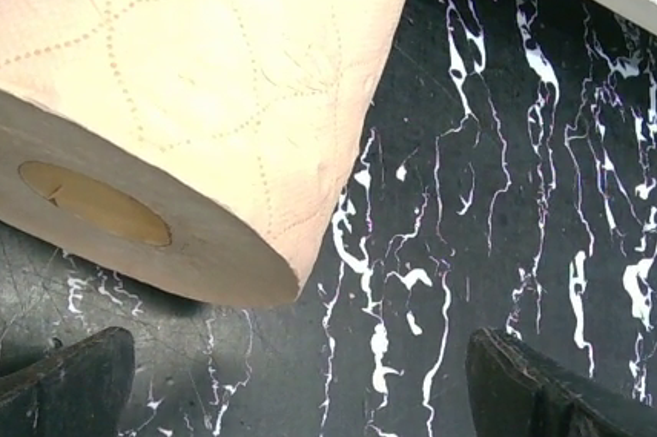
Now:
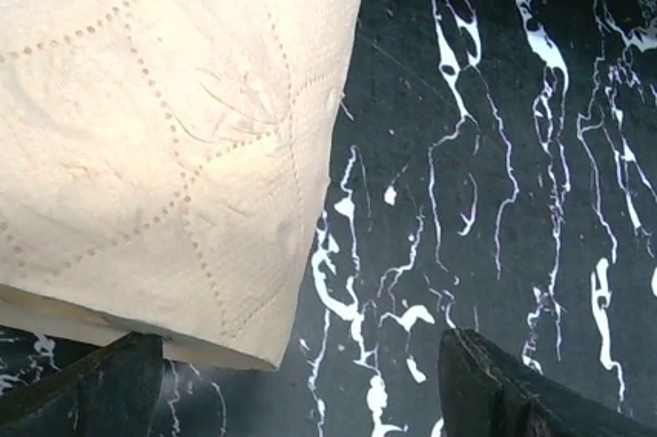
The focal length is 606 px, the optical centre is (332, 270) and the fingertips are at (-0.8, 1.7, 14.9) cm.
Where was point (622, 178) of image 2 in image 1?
[601, 184]
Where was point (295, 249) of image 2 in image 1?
[328, 189]
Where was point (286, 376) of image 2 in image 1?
[304, 313]
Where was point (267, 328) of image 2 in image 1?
[299, 245]
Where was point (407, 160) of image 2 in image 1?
[417, 145]
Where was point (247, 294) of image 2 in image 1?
[290, 208]
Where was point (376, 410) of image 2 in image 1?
[378, 353]
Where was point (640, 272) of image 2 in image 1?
[613, 267]
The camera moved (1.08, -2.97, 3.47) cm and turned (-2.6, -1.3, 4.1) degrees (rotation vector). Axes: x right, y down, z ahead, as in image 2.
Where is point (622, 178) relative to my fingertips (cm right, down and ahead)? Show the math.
In image 1: (601, 184)
Lens distortion: small
Without the rotation = (601, 184) rotated by (2.6, 1.3, -4.1) degrees = (612, 135)
Parallax in y = 135 - 178 = -43 px
Pixels from centre = 135 - 270 = -135 px
Depth = (focal length * move down - pixels from centre * move ahead) / parallax = (606 * (-2.97) - (-135) * 3.47) / (-43) = (-1799.82 - (-468.45)) / (-43) = -1331.37 / (-43) = 31.0 cm
Right of the camera: about 14.9 cm
Down from the camera: about -4.8 cm
Offset = (right, down, depth) - fingertips = (14.9, -4.8, 31.0) - (-0.8, 1.7, 14.9) = (15.7, -6.5, 16.1) cm
Would the fingertips close on that exact spot? no
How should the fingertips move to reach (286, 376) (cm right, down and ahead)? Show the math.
In image 1: (304, 313)
Lens distortion: small
Without the rotation = (304, 313) rotated by (2.6, 1.3, -4.1) degrees = (320, 287)
Parallax in y = 287 - 376 = -89 px
Pixels from centre = 287 - 270 = 17 px
Depth = (focal length * move down - pixels from centre * move ahead) / parallax = (606 * (-2.97) - 17 * 3.47) / (-89) = (-1799.82 - 58.99) / (-89) = -1858.81 / (-89) = 20.9 cm
Right of the camera = (x - centre x) * depth / focal length = (286 - 332) * 20.9 / 606 = -1.6 cm
Down from the camera = (y - centre y) * depth / focal length = (376 - 270) * 20.9 / 606 = 3.7 cm
Offset = (right, down, depth) - fingertips = (-1.6, 3.7, 20.9) - (-0.8, 1.7, 14.9) = (-0.8, 2.0, 6.0) cm
Would the fingertips close on that exact spot? no
